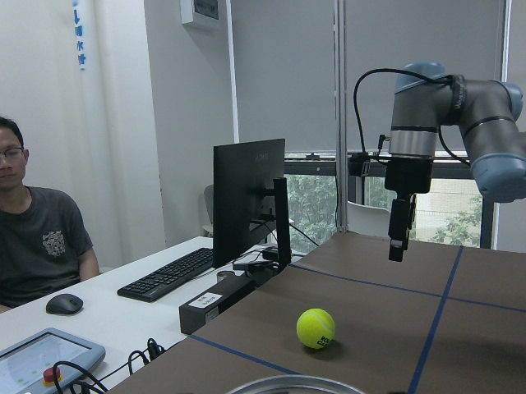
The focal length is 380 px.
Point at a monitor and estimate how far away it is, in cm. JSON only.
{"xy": [247, 198], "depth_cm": 111.9}
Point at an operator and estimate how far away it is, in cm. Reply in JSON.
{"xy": [33, 238], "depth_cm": 142.0}
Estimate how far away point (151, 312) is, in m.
1.054
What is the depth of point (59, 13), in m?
2.334
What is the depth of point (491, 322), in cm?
74.3
